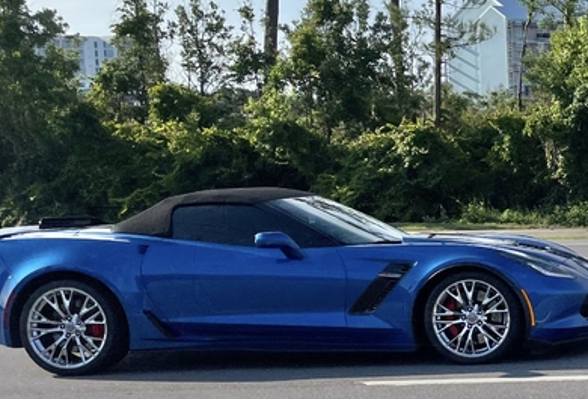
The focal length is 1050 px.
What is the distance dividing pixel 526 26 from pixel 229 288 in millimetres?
30577

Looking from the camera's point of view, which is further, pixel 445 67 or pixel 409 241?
pixel 445 67

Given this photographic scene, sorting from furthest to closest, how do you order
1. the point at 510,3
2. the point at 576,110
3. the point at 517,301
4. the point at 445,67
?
the point at 510,3
the point at 445,67
the point at 576,110
the point at 517,301

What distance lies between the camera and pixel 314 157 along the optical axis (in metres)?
30.1

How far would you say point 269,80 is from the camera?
3226 cm

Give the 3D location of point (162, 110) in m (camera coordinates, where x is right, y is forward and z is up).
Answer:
(-4.07, 32.70, 2.75)

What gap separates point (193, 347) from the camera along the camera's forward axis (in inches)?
306

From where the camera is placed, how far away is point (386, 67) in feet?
108

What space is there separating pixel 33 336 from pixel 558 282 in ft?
12.6

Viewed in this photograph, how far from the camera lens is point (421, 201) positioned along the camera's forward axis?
28.6 meters

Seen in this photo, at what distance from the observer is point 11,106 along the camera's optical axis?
98.7ft

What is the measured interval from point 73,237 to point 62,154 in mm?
23511

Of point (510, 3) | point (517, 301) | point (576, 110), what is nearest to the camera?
point (517, 301)

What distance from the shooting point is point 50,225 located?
8774mm

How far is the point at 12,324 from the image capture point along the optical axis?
26.2ft

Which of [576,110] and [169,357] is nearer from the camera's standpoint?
[169,357]

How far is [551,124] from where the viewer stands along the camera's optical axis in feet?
90.2

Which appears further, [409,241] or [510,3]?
[510,3]

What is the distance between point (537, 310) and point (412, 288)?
88cm

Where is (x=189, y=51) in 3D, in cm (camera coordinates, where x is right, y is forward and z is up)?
(-355, 3584, 501)

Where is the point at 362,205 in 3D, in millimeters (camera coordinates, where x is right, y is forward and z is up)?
(1896, 29007, -167)

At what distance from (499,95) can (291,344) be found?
102 ft

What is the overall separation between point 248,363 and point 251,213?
1.17m
